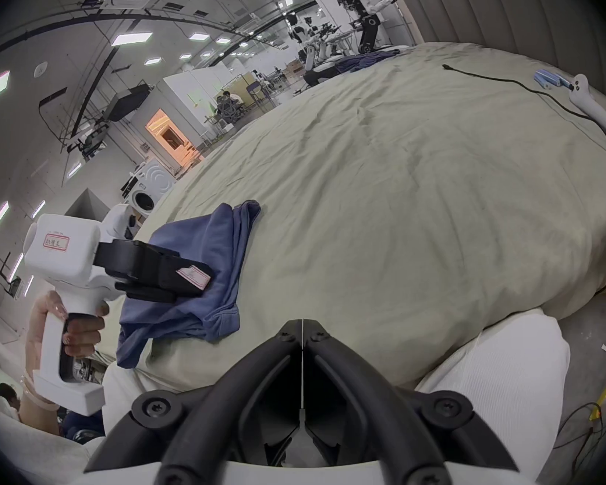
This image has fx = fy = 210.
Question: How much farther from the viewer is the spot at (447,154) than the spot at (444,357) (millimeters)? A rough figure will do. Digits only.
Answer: 77

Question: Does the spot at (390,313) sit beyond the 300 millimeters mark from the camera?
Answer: No

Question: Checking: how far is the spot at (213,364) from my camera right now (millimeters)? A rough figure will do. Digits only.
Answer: 172

